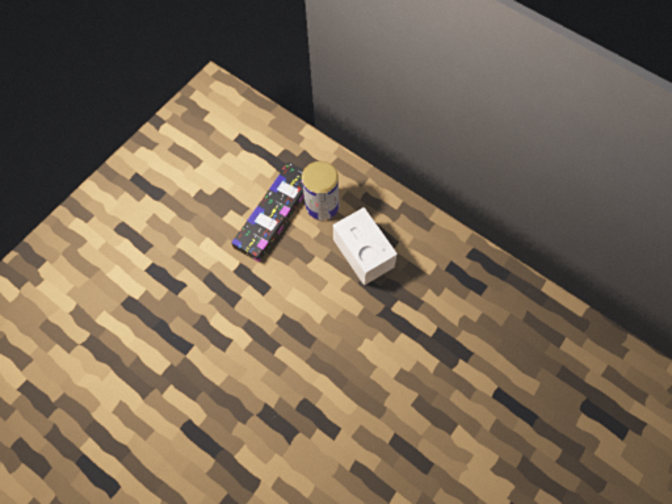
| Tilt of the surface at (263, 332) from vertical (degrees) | 90 |
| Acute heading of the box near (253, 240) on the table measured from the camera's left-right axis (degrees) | 60 |
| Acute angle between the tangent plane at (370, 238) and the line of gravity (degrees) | 90 |
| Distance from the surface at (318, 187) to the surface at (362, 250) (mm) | 140 |
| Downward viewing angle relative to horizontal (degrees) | 67 |
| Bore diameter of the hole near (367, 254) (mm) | 34 |
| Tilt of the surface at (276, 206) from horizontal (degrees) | 0 |
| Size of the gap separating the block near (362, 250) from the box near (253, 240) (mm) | 99 |
